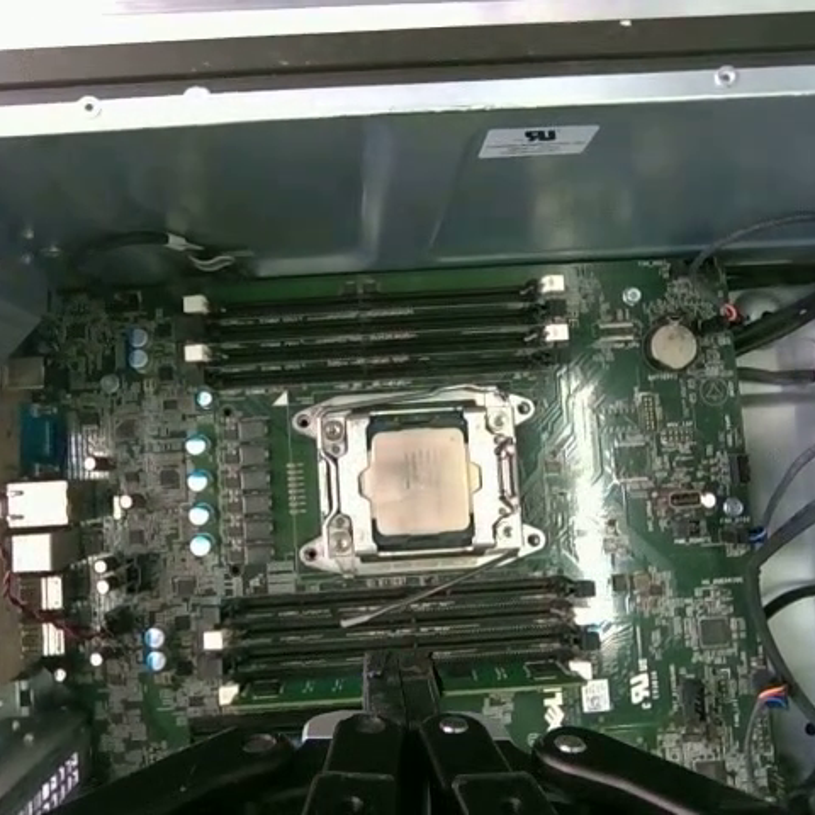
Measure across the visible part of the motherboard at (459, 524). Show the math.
True span ~ 28.4 cm
Opposite edges: (80, 524), (749, 524)
Span in pixels = 749 - 80 = 669 px
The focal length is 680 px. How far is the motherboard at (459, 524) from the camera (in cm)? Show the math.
Distance from the camera = focal length * true span / span in pixels = 680 * 28.4 / 669 = 28.9 cm
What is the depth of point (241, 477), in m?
0.28
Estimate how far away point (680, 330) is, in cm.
28.8
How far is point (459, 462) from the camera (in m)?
0.28
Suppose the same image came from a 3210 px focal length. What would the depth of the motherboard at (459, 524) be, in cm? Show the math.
Distance from the camera = focal length * true span / span in pixels = 3210 * 28.4 / 669 = 136.3 cm
